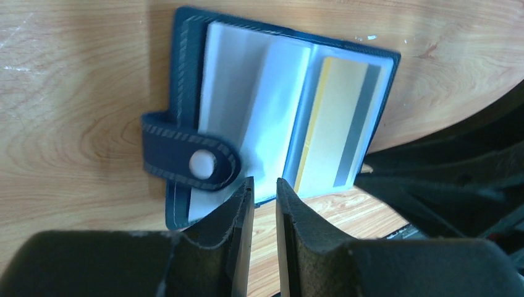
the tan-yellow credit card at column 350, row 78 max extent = 8.7 cm.
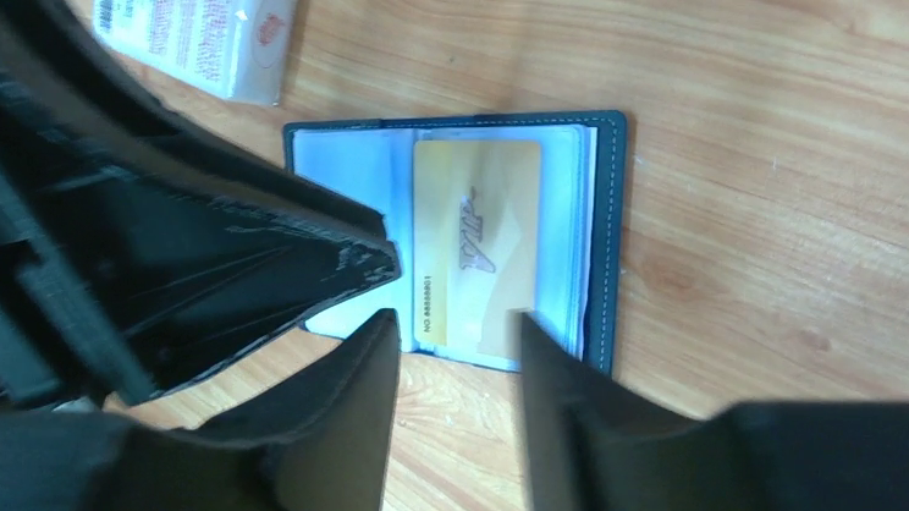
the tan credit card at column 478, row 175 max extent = 8.4 cm.
